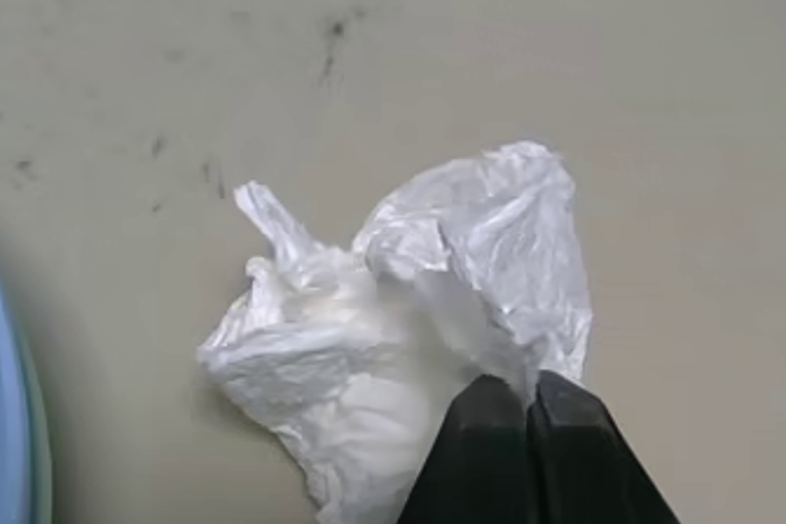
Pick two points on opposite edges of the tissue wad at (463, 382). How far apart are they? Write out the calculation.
True size ≈ 5.4 cm
Endpoints: (244, 415), (584, 364)
Size in the image = √((584 - 244)² + (415 - 364)²) = 344 px
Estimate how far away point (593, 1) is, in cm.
21.5
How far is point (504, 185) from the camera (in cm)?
13.0
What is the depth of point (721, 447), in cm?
15.6
